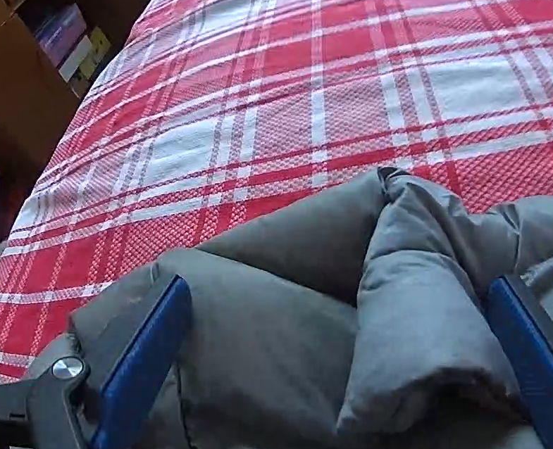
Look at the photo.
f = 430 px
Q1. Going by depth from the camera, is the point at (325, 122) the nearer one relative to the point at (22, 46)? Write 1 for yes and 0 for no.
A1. 1

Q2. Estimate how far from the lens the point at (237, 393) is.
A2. 11.9 cm

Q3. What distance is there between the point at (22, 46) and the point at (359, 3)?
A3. 130.8 cm

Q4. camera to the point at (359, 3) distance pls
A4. 27.4 cm

